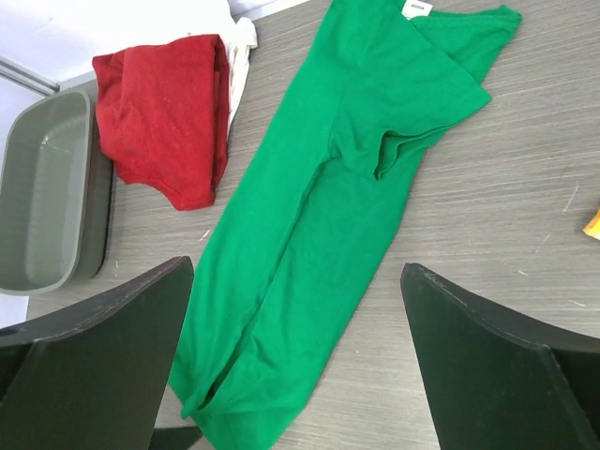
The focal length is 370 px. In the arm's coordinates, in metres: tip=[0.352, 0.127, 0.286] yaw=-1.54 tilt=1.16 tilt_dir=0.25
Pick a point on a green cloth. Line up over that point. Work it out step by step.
Green cloth: pixel (384, 82)
Spot straight below the gripper: (416, 295)
Offset right in the image ≈ -0.017 m
Offset up in the image ≈ 0.248 m
Image right, in the arm's axes = (cos(yaw), sin(yaw)) = (cos(-1.54), sin(-1.54)) = (0.031, -1.000)
Image up, in the arm's axes = (-sin(yaw), cos(yaw)) = (1.000, 0.031)
Move = offset right · image right + offset up · image up = -0.017 · (0.031, -1.000) + 0.248 · (1.000, 0.031) = (0.247, 0.025) m
Target = tip + move = (0.352, 0.127) + (0.247, 0.025) = (0.599, 0.152) m
Length of the move = √(0.247² + 0.025²) = 0.248 m
Already lined up (within 0.02 m)? 0.248 ≥ 0.02, so no
